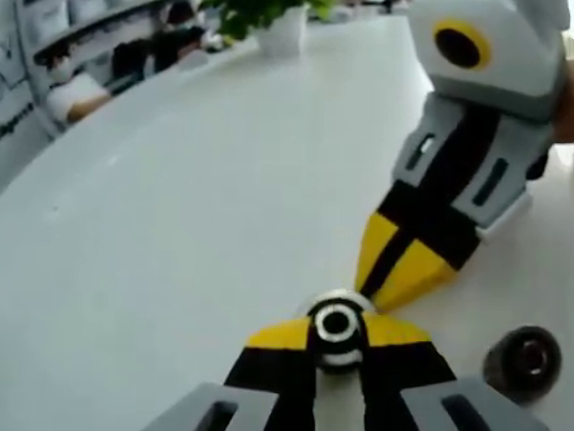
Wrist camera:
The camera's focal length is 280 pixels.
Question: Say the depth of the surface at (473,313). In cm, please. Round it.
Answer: It's about 12cm away.

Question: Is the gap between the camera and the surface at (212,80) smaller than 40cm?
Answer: nope

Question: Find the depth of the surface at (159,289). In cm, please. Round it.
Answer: The depth is 18cm.

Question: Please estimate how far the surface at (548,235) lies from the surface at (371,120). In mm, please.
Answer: My estimate is 226mm.

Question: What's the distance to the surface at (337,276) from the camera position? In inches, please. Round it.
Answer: Somewhere near 6in.

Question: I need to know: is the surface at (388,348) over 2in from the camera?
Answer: yep

